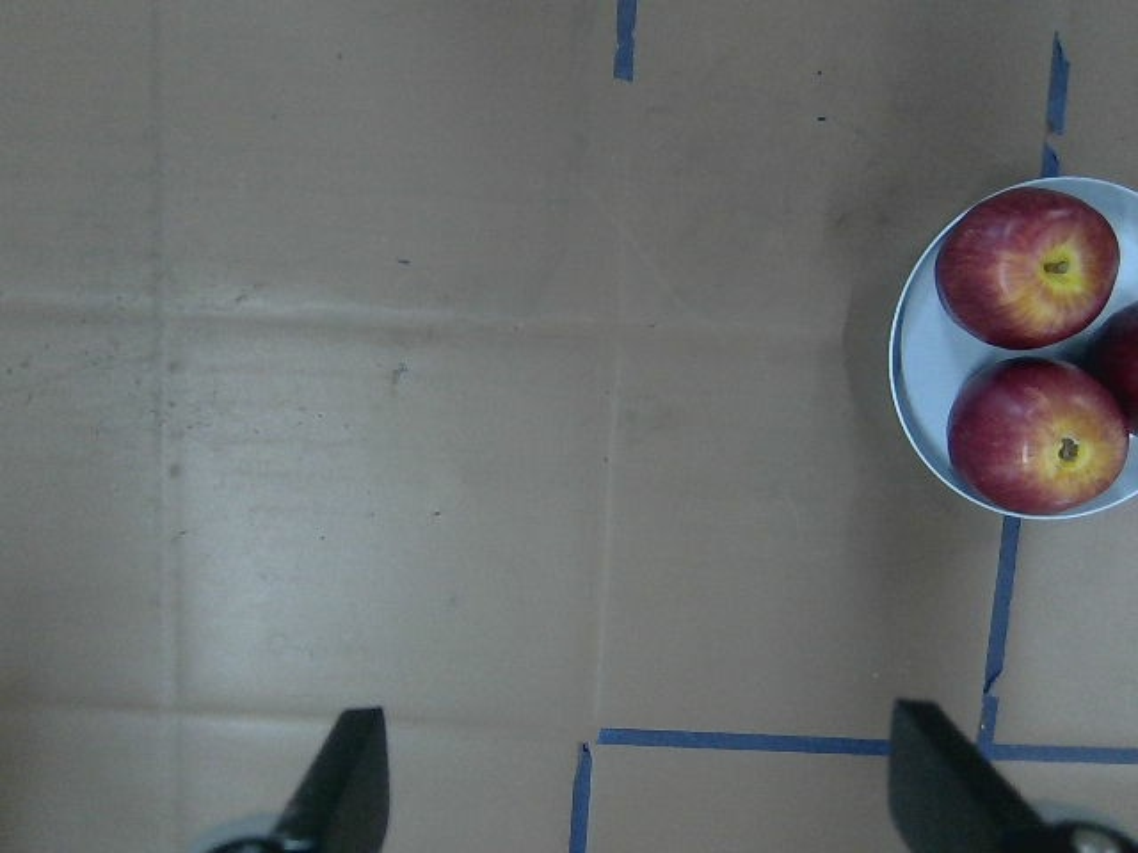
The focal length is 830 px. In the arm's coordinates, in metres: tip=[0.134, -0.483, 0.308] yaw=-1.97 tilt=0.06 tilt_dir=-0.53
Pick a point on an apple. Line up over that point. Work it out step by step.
Apple: pixel (1028, 262)
Spot straight below the gripper: (591, 500)
Gap right in the image: about 0.205 m
Gap up in the image: about 0.118 m
Image right, in the arm's axes = (cos(yaw), sin(yaw)) = (cos(-1.97), sin(-1.97)) = (-0.389, -0.921)
Image up, in the arm's axes = (-sin(yaw), cos(yaw)) = (0.921, -0.389)
Move = gap right * image right + gap up * image up = 0.205 * (-0.389, -0.921) + 0.118 * (0.921, -0.389) = (0.029, -0.235) m
Goal = tip + move = (0.134, -0.483) + (0.029, -0.235) = (0.163, -0.718) m
Length of the move = sqrt(0.029^2 + (-0.235)^2) = 0.237 m
Lined up before the move (within 0.02 m)? 0.237 >= 0.02, so no
